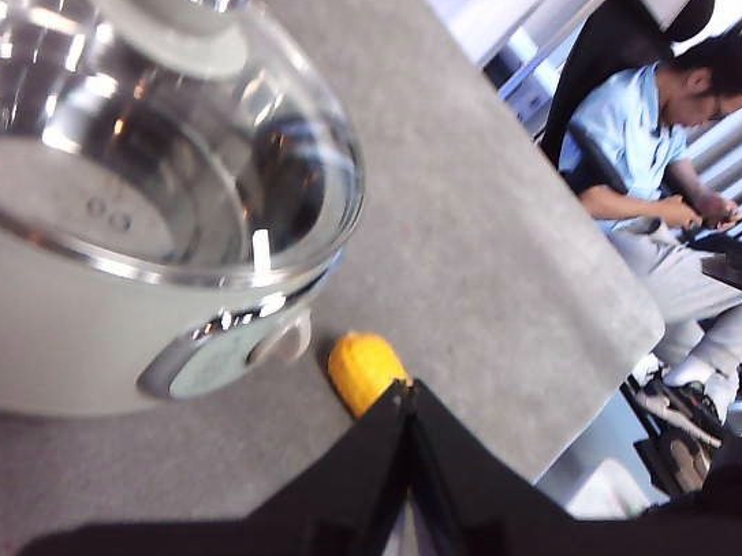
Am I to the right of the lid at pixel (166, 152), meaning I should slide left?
yes

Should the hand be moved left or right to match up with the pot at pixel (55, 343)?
Going by the photo, left.

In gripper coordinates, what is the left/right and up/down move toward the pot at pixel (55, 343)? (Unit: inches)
Move the gripper 5.2 in left and 1.3 in down.

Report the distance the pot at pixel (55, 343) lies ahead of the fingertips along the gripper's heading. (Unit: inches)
The pot at pixel (55, 343): 3.7 in.

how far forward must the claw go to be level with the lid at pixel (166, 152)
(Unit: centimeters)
The lid at pixel (166, 152): 28.3 cm.

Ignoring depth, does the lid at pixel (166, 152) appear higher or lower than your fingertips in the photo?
The lid at pixel (166, 152) is higher in the photo.

